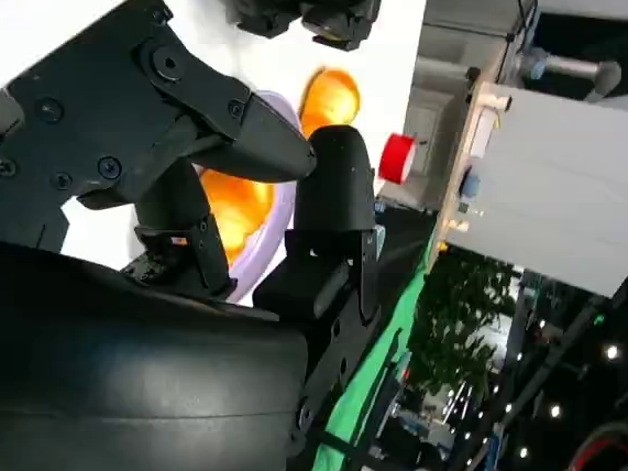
Tell me the distance between the camera and the bread @ (238, 199).
(A) 1.8 ft (B) 1.0 ft (C) 3.2 ft (D) 0.6 ft
Answer:
(B) 1.0 ft
Tell me the distance between the camera and the surface at (454, 370).
(A) 13.8 ft (B) 25.0 ft (C) 81.7 ft (D) 45.2 ft
Answer:
(A) 13.8 ft
is the surface at (594, 167) nearer to camera compared to the surface at (550, 311)
(A) Yes (B) No
Answer:
(A) Yes
Need depth of the surface at (587, 468) from the camera.
(A) 13.7 ft (B) 3.6 ft (C) 8.8 ft (D) 5.7 ft
Answer:
(A) 13.7 ft
Length of the straight line joining the surface at (594, 167) and the bread @ (238, 199)?
(A) 7.2 ft (B) 11.1 ft (C) 17.0 ft (D) 26.2 ft
Answer:
(A) 7.2 ft
